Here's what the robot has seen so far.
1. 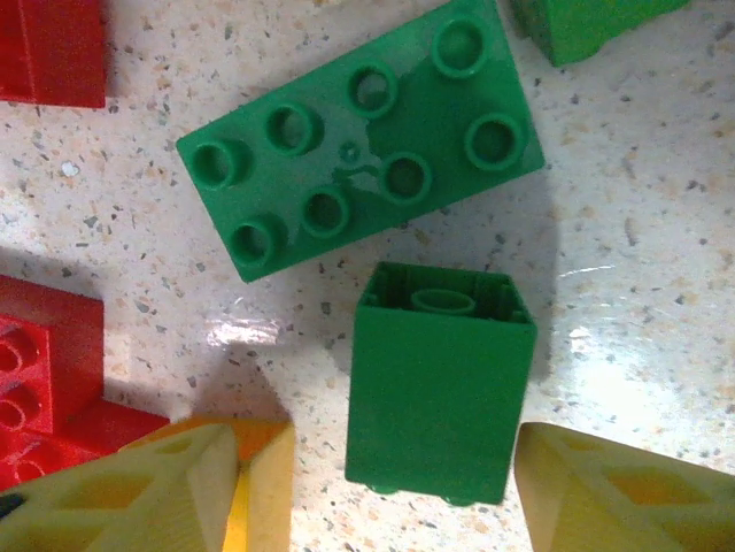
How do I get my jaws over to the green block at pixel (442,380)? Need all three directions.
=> 12 millimetres to the right, 20 millimetres up, 3 millimetres back
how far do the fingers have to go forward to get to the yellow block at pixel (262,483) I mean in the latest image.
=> around 7 millimetres
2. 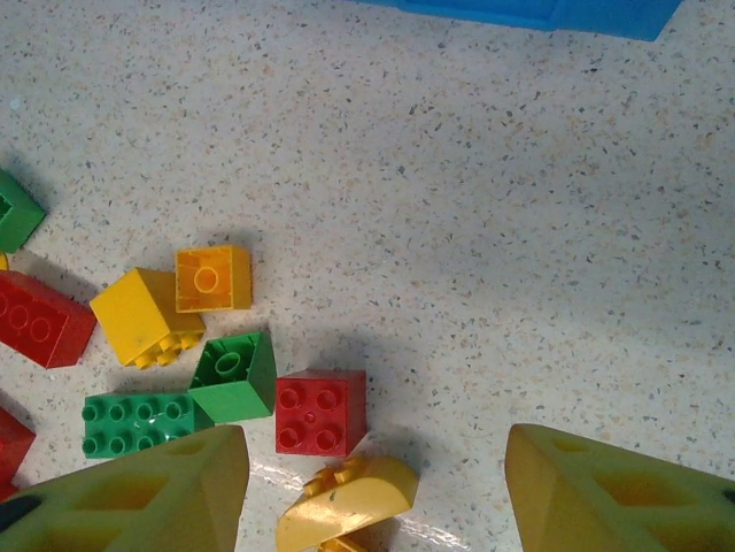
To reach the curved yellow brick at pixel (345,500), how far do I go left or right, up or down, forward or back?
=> 12 millimetres to the left, 94 millimetres down, 60 millimetres forward
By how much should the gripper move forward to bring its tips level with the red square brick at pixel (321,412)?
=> around 76 millimetres
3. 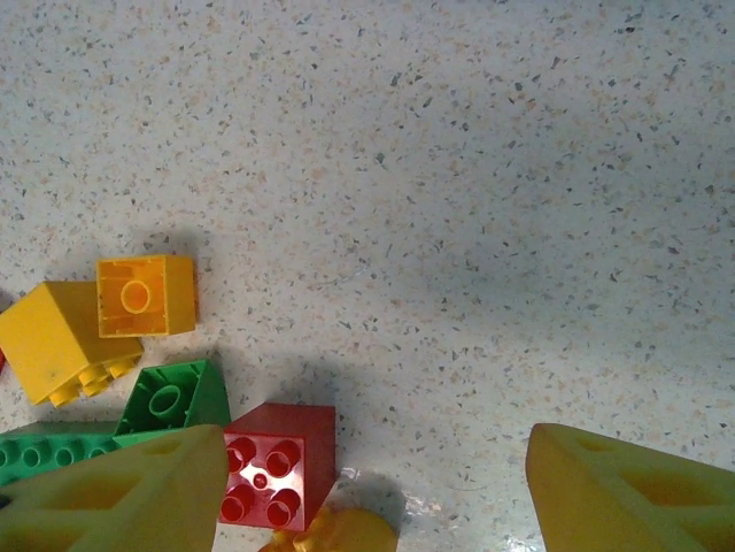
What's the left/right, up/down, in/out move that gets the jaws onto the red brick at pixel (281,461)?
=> 31 millimetres to the left, 47 millimetres down, 38 millimetres forward
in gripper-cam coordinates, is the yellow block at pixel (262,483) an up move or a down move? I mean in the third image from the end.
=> down
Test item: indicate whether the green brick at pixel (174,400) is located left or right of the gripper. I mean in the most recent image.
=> left
